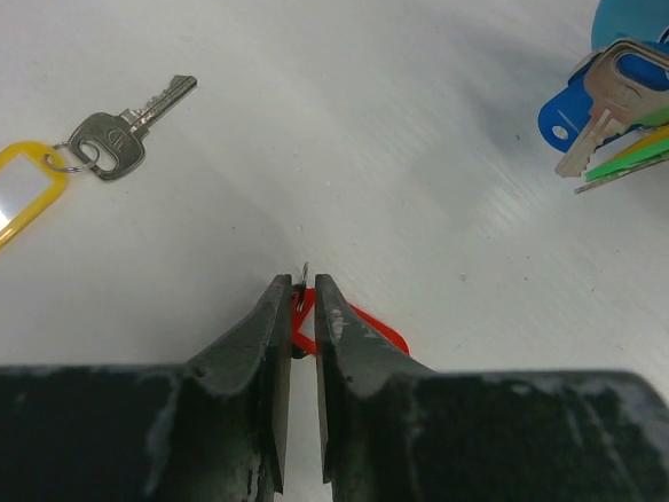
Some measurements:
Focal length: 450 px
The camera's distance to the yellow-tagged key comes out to 149 mm.
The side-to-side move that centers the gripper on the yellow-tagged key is 96 mm to the left.
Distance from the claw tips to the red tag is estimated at 19 mm.
